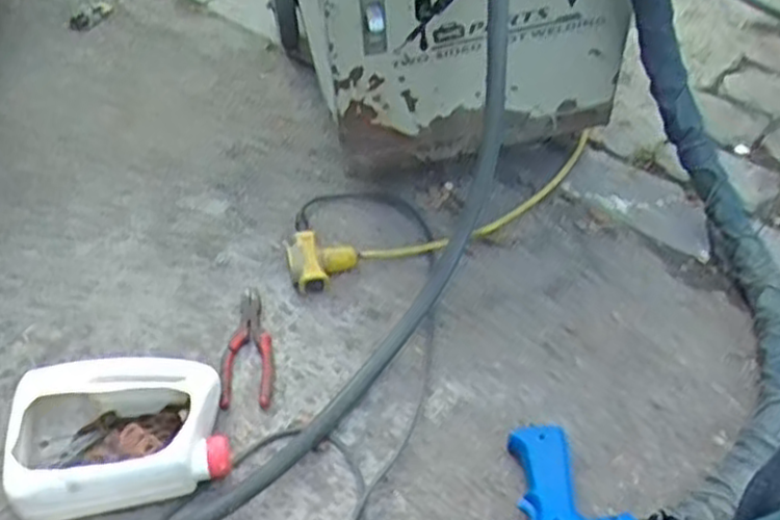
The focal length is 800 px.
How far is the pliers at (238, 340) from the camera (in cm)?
99.9
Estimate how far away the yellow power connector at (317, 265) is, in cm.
106.8
